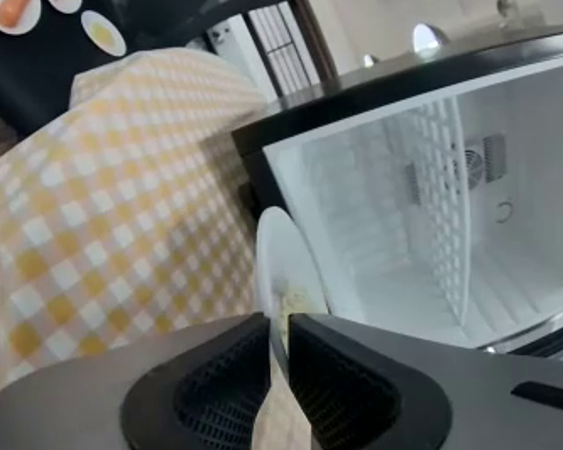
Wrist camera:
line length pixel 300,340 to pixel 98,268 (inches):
3.8
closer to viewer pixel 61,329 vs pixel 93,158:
pixel 61,329
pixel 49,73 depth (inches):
12.7
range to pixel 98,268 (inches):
4.1
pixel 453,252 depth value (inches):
12.4
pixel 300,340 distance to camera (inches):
4.0
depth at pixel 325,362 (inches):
3.4
